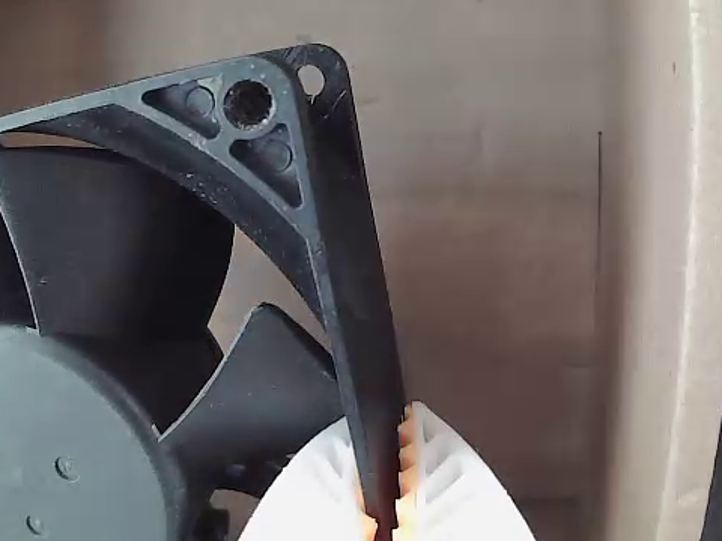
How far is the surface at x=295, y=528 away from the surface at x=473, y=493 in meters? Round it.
Around 0.03 m.
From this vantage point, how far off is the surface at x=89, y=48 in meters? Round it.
Around 0.18 m.
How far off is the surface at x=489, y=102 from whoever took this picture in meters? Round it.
Around 0.16 m.
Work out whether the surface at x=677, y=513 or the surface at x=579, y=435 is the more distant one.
The surface at x=579, y=435.
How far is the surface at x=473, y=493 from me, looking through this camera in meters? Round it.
Around 0.12 m.
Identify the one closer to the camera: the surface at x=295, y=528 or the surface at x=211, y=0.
The surface at x=295, y=528.
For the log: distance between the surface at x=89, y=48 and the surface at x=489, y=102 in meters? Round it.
Around 0.09 m.
